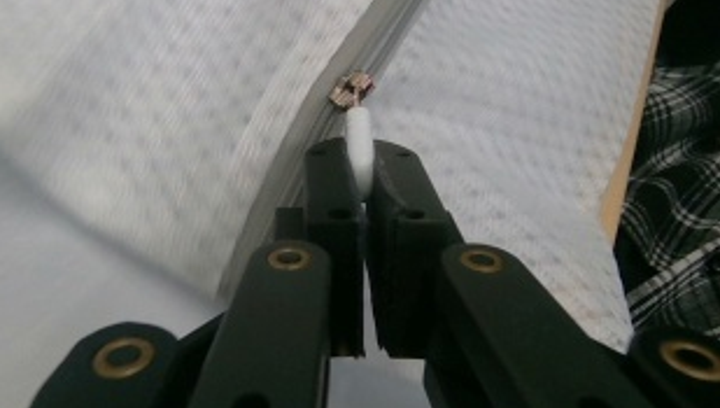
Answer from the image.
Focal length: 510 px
<question>When you look at this picture and think about how far things are from the camera, which would you say is nearer, the spot at pixel (485, 294) or the metal slider at (353, 92)?</question>
<answer>the spot at pixel (485, 294)</answer>
<question>Let me know how far beyond the spot at pixel (234, 329) the spot at pixel (10, 19) sits along the viewing direction. In inches, please.</question>
<answer>2.2 inches</answer>
<question>distance from camera to the spot at pixel (206, 327)? In inches, please.</question>
<answer>2.8 inches</answer>
<question>between the spot at pixel (124, 38) and the spot at pixel (606, 54) which is further from camera</question>
<answer>the spot at pixel (606, 54)</answer>
<question>Could you work out the distance between the spot at pixel (124, 38) and the metal slider at (353, 92)? In inches, please.</question>
<answer>2.5 inches</answer>
<question>How much distance separates the camera from the spot at pixel (171, 17)? In inches, please.</question>
<answer>5.4 inches</answer>
